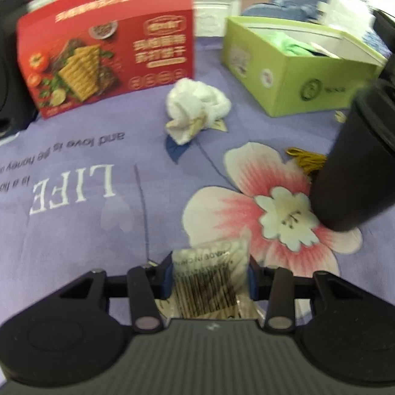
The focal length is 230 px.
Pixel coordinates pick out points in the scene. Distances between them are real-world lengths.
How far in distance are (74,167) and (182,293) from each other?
6.68 inches

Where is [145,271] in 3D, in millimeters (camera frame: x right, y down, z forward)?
(-24, 33, 97)

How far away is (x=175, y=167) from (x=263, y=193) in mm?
83

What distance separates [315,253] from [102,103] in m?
0.303

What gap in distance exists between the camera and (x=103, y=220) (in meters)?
0.178

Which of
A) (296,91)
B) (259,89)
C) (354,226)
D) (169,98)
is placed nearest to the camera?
(354,226)

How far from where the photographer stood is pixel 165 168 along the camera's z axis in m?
0.206

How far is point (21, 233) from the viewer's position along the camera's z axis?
0.548ft

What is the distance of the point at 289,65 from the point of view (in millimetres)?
193

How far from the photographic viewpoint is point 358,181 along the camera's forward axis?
126 millimetres

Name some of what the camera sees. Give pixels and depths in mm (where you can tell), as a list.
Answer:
- purple flowered tablecloth (65, 231): 171 mm
- crumpled white cloth (197, 109): 186 mm
- green box (296, 79): 212 mm
- red cracker box (107, 55): 223 mm
- black lidded cup (375, 161): 105 mm
- clear plastic packet (211, 284)

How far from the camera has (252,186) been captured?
198 millimetres

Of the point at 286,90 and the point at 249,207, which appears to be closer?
the point at 249,207

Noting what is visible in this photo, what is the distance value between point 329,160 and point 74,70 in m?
0.300

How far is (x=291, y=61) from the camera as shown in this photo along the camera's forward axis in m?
0.189

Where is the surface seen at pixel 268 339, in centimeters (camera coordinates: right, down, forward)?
(1.9, 3.9, 5.1)

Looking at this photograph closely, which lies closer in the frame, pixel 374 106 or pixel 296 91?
pixel 374 106

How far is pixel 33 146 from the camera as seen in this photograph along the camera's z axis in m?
0.228
